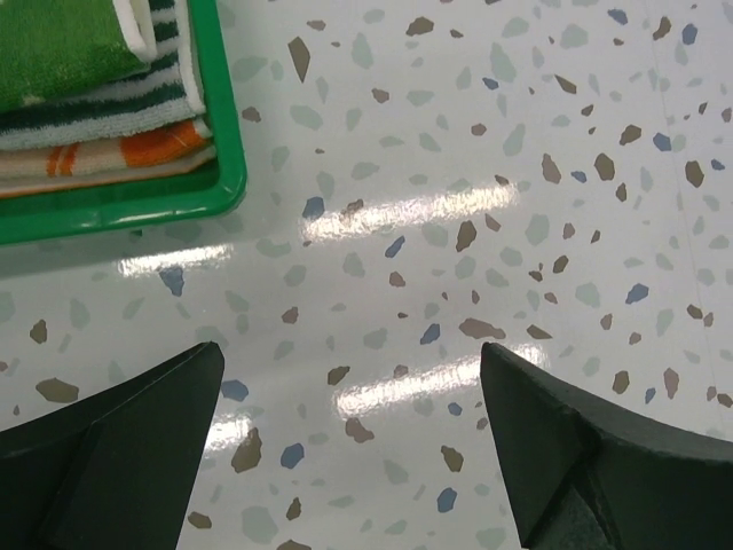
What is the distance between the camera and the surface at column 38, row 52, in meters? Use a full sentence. Seen from the camera, the surface at column 38, row 52 lies at a depth of 0.174 m.
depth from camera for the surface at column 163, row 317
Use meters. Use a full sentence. The camera is separated from the surface at column 163, row 317 by 0.249 m.
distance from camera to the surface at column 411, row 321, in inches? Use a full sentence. In camera coordinates, the surface at column 411, row 321 has a depth of 10.8 in.
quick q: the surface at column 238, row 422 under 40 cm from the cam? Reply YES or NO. YES
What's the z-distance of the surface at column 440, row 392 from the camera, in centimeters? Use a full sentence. The distance from the camera to the surface at column 440, row 392 is 27.6 cm.
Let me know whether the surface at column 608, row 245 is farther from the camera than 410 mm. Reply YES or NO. NO
